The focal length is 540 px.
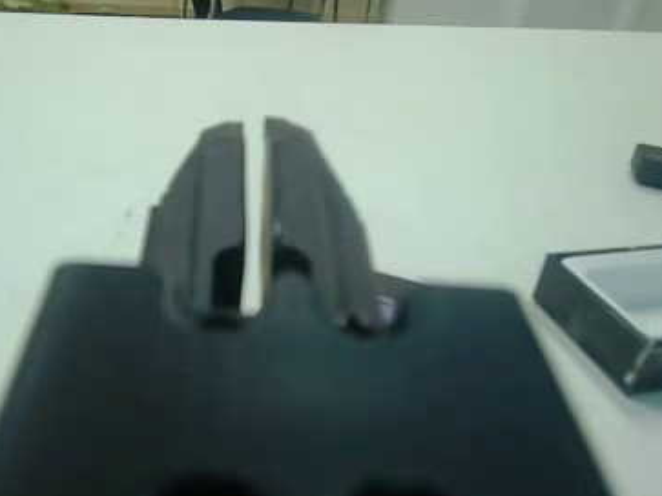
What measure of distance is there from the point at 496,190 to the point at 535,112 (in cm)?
14.7

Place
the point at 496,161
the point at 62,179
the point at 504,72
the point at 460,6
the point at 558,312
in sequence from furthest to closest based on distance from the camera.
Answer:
1. the point at 460,6
2. the point at 504,72
3. the point at 496,161
4. the point at 62,179
5. the point at 558,312

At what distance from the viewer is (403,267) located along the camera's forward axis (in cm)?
22.7

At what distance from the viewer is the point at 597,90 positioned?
1.551 feet

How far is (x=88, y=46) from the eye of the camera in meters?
0.47

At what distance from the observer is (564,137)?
1.212 ft

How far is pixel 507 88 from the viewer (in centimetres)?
45.8

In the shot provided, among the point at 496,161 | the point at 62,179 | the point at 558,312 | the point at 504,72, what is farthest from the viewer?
the point at 504,72

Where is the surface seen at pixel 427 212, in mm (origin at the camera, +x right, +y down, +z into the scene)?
(45, -17, 265)

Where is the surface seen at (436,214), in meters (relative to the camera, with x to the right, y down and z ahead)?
(0.050, -0.017, 0.266)

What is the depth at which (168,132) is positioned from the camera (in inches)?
12.45

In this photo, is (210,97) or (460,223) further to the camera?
(210,97)

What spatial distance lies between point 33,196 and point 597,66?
52.0 cm

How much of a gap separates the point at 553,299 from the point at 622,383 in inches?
1.34

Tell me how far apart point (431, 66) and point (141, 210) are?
348mm

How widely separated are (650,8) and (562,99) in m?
2.59

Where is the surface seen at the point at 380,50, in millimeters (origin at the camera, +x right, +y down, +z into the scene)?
(50, -198, 533)

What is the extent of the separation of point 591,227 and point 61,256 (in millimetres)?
237

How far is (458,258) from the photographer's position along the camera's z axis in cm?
23.7

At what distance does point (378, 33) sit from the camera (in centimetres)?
60.8

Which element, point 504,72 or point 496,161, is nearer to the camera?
point 496,161

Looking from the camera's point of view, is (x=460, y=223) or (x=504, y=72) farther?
(x=504, y=72)

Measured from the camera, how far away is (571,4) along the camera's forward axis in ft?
8.30
